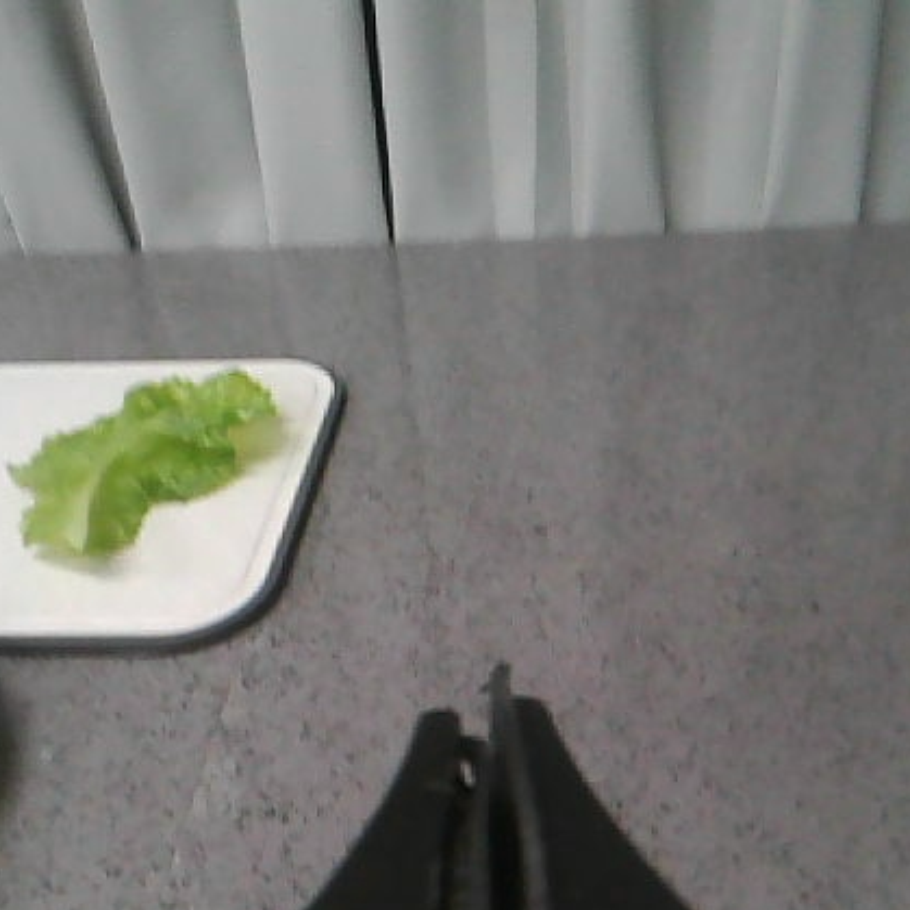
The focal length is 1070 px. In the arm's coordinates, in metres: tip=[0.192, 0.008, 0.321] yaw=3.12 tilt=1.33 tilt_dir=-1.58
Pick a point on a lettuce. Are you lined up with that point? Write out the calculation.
Lettuce: pixel (135, 457)
Spot straight below the gripper: below the image
Gap right in the image ≈ -0.182 m
Gap up in the image ≈ 0.367 m
Image right, in the arm's axes = (cos(yaw), sin(yaw)) = (cos(3.12), sin(3.12)) = (-1.000, 0.022)
Image up, in the arm's axes = (-sin(yaw), cos(yaw)) = (-0.022, -1.000)
Move = gap right × image right + gap up × image up = -0.182 × (-1.000, 0.022) + 0.367 × (-0.022, -1.000) = (0.174, -0.371) m
New position = tip + move = (0.192, 0.008) + (0.174, -0.371) = (0.366, -0.363) m
Distance to move = √(0.174² + (-0.371)²) = 0.410 m
Lined up (within 0.02 m)? 0.410 ≥ 0.02, so no
